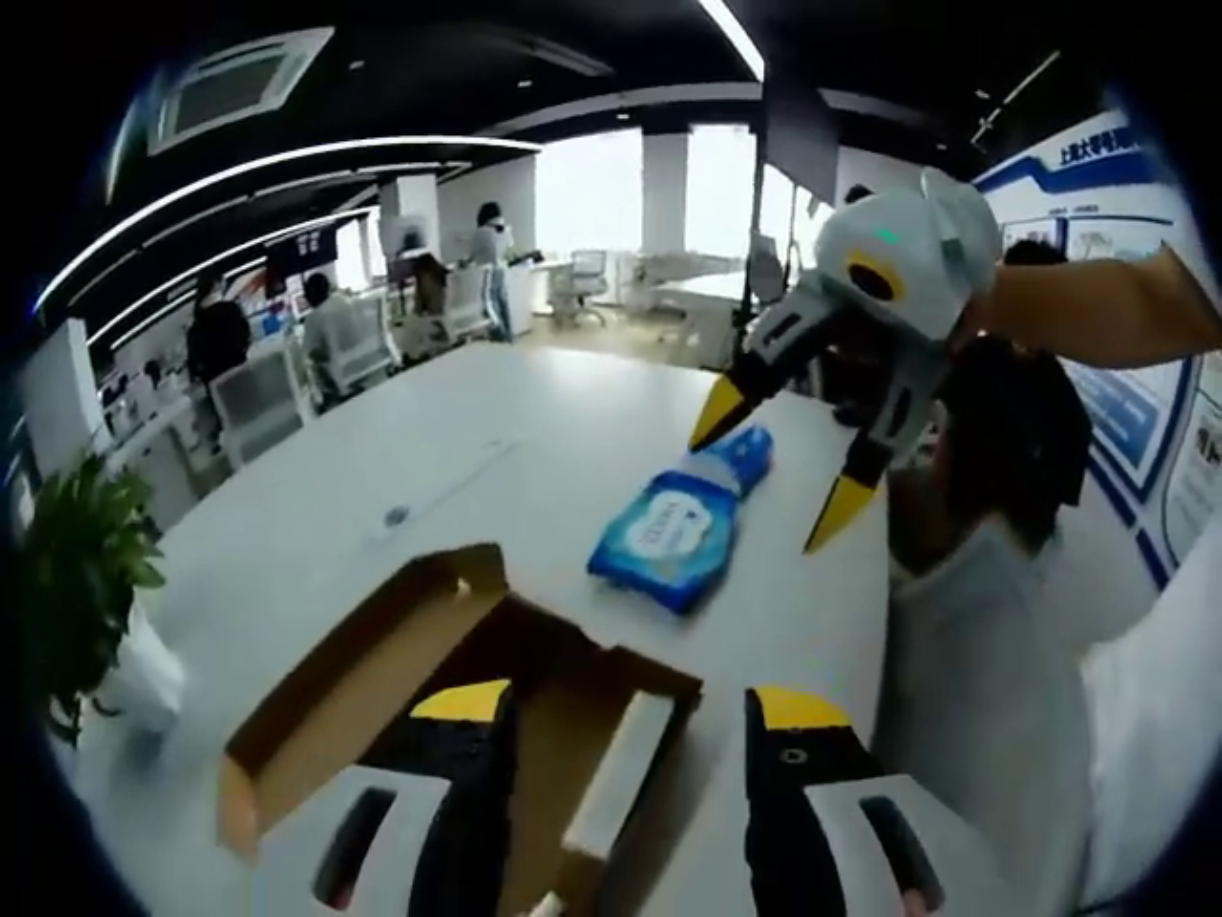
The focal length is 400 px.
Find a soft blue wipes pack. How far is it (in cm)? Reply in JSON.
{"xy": [663, 549], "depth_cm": 39.2}
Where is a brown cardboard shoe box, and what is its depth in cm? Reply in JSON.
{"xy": [579, 698], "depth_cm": 29.9}
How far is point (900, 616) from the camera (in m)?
0.35
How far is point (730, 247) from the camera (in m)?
3.84
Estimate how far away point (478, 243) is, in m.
2.63
